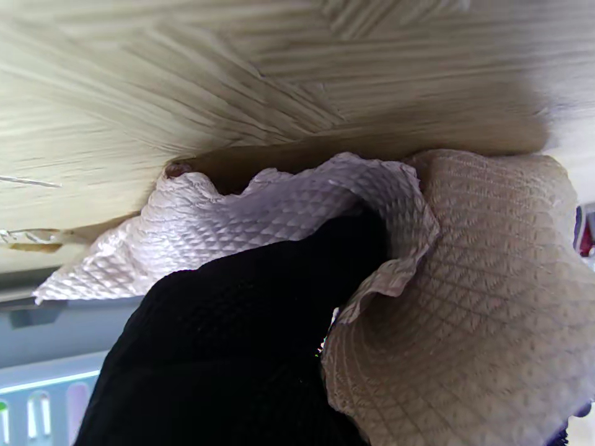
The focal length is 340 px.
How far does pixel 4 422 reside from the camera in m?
0.197

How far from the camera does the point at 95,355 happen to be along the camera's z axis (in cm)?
20.4

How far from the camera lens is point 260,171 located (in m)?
0.085

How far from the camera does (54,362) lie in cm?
19.9

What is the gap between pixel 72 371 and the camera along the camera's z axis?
19.9cm

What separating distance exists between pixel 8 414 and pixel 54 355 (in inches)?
1.53

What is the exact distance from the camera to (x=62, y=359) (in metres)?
0.201

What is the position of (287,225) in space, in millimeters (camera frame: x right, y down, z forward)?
(-2, 1, 85)

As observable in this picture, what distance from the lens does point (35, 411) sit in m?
0.201

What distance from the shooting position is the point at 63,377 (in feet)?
0.647

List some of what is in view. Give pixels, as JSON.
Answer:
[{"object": "cloth", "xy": [479, 297]}]

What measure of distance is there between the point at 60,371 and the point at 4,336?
0.043 metres

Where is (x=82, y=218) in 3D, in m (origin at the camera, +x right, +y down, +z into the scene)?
(-0.068, -0.001, 0.113)

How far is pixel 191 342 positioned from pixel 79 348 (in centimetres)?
19.3

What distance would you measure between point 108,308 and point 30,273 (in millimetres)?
54
